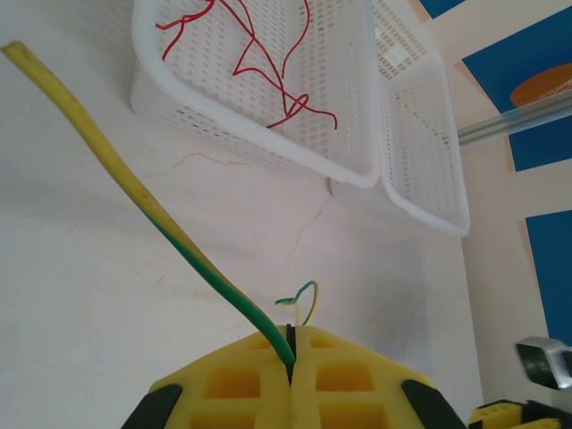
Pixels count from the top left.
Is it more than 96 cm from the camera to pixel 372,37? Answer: no
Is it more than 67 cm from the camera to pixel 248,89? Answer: no
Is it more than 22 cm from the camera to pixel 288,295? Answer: yes
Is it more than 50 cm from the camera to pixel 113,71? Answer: no
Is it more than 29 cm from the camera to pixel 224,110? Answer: no
